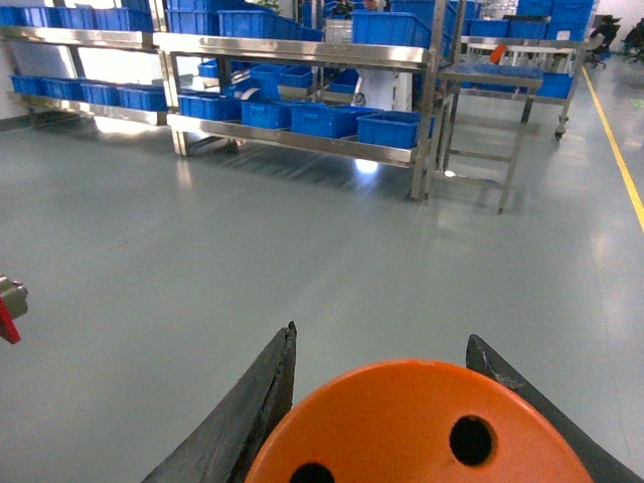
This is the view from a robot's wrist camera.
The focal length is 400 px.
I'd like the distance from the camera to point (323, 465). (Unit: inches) Somewhere near 2.4 in.
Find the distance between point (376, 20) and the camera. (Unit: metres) 2.096 m.
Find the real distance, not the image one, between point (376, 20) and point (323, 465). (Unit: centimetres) Close to 239.5 cm.
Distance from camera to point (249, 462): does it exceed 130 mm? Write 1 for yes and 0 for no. 0
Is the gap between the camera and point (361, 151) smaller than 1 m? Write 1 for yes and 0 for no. 0
